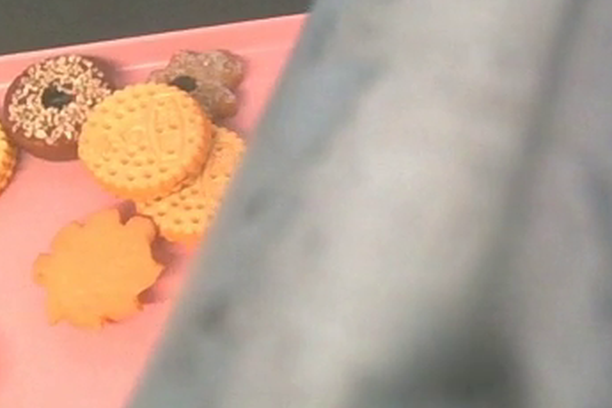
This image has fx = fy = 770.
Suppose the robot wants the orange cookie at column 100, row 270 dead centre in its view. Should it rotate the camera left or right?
Left.
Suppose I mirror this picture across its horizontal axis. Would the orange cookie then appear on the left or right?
Left.
